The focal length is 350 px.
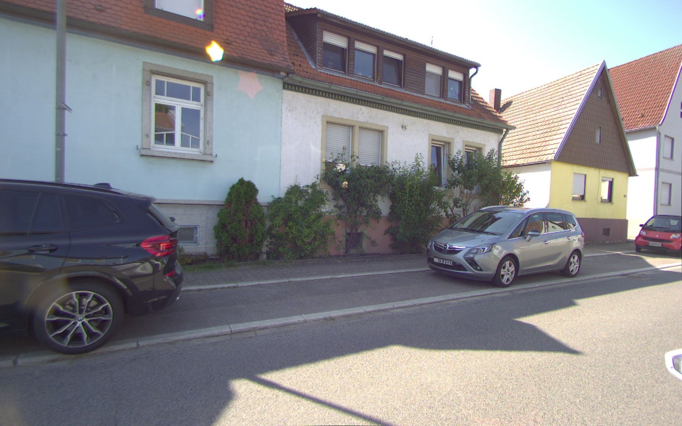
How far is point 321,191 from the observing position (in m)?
9.78

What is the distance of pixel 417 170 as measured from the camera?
34.7 feet

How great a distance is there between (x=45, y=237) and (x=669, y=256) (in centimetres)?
1741

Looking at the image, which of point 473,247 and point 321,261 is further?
point 321,261

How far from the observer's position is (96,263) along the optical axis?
11.2 feet

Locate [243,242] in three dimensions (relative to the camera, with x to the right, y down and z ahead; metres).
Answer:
(-2.29, 0.58, 7.97)

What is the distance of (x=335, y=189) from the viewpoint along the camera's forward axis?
9581 mm

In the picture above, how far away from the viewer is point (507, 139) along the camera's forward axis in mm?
18621

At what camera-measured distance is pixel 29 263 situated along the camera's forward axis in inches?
128

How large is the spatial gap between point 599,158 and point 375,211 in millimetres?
13770

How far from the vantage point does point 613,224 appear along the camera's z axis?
60.1ft

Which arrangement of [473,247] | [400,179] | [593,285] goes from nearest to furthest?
[473,247] < [593,285] < [400,179]

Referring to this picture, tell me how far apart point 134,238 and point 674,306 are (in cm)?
825

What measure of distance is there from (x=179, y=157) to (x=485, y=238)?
22.6 ft

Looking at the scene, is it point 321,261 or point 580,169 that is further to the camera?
point 580,169

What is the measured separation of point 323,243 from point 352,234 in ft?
3.64

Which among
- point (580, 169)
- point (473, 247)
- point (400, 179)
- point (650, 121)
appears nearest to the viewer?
point (473, 247)

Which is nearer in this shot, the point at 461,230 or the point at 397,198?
the point at 461,230

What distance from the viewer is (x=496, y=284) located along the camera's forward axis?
727 cm

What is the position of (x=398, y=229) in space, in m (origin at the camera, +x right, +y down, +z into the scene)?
(1.58, 0.37, 10.03)

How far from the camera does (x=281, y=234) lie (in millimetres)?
8798

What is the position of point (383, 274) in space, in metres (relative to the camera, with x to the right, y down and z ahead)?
(0.86, 1.24, 7.64)

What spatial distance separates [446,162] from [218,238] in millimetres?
7928
